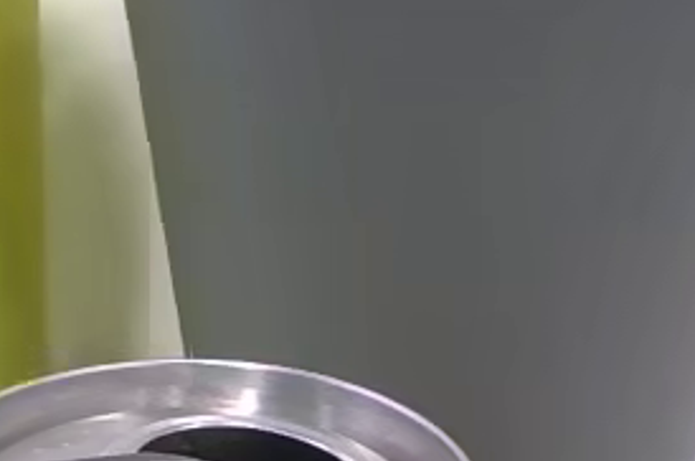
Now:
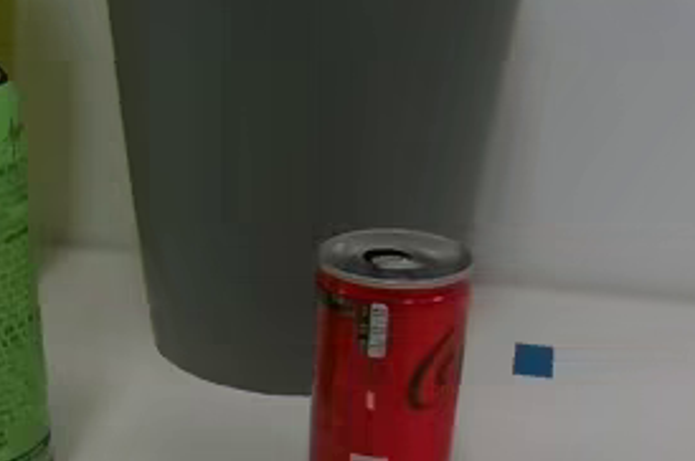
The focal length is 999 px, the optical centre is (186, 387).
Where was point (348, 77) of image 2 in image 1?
[515, 217]
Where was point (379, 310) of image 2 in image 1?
out of view
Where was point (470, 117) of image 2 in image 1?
out of view
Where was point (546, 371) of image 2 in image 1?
out of view
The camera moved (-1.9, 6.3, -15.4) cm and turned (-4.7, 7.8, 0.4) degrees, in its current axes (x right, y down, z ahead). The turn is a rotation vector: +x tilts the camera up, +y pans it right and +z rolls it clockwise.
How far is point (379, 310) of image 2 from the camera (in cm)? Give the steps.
Match in image 1: out of view, so can't triangulate
Depth by eye ≈ 31.9 cm
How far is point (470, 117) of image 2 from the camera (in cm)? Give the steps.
Match in image 1: out of view, so can't triangulate
Depth by eye ≈ 42.3 cm
